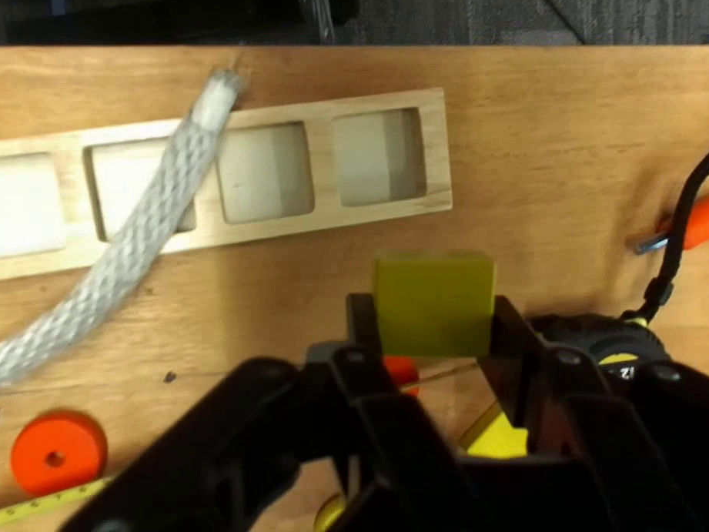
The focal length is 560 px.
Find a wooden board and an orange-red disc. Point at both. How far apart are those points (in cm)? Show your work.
Wooden board: pixel (329, 163), depth ≈ 24.2 cm
Orange-red disc: pixel (59, 446), depth ≈ 23.9 cm
Offset across the image ≈ 16.6 cm
Depth offset = 24.2 - 23.9 = 0.3 cm
Distance = √(offset across the image² + depth offset²) = √(16.6² + 0.3²) = 16.6 cm
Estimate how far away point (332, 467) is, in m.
0.274
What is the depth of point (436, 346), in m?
0.153
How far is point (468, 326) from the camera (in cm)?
15.2
